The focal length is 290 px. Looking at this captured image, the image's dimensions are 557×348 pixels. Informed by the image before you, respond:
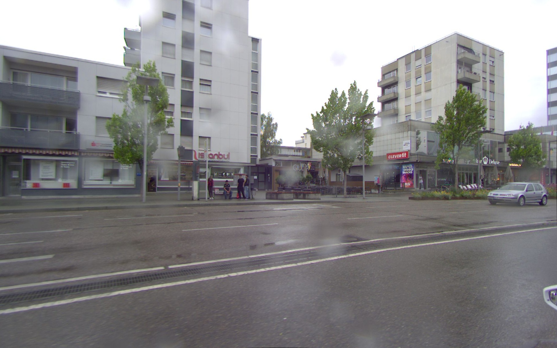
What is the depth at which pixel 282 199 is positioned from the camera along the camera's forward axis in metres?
16.6

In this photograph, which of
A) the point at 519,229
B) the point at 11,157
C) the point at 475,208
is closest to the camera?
the point at 519,229

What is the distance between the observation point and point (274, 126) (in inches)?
3096

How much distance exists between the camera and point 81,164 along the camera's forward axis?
1974cm

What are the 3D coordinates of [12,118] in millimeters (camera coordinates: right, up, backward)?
(-18638, 3848, -19883)

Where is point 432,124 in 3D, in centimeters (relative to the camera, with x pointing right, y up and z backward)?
(1697, 552, -3183)

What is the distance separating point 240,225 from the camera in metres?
8.45

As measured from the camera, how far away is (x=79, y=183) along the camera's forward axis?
1969cm

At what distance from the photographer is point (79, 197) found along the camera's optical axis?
19.4m

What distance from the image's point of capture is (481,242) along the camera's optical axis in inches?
259

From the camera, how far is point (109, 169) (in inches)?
816

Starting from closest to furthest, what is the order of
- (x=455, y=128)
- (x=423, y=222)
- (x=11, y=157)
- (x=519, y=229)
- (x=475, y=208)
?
1. (x=519, y=229)
2. (x=423, y=222)
3. (x=475, y=208)
4. (x=11, y=157)
5. (x=455, y=128)

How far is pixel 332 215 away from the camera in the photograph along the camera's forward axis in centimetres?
1087

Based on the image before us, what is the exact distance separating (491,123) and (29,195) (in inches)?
2440

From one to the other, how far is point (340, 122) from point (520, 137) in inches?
1198

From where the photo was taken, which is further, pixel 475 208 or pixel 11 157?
pixel 11 157

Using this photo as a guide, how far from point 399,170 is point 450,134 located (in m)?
6.98

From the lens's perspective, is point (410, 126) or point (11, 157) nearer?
point (11, 157)

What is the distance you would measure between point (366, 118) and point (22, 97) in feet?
78.9

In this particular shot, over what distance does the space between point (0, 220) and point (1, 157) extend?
12.8 metres

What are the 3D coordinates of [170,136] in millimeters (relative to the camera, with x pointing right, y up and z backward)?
(-10455, 3582, -27132)

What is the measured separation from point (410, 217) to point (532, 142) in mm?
39291

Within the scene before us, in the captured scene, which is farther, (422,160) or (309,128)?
(422,160)
